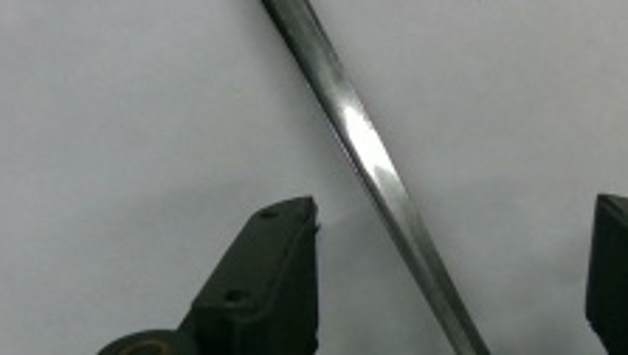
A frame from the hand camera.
Q1. please estimate depth for the spoon located at (x=415, y=243)
[centimeters] No need to be exact. Say it as you would aloud.
A1. twelve centimetres

Q2. Let me know the depth of the surface at (x=361, y=91). [centimeters] No need to be exact. Say it as you would aloud.
A2. twelve centimetres

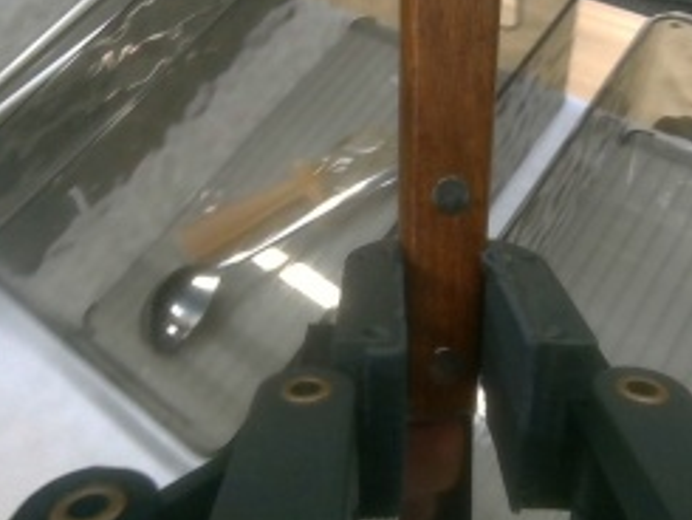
Q3. please estimate depth for the wood handle located at (x=444, y=165)
[centimeters] No need to be exact. Say it as you would aloud.
A3. eight centimetres

Q4. Let me know the depth of the surface at (x=447, y=15). [centimeters] No need to be exact. Say it as you would aloud.
A4. eight centimetres

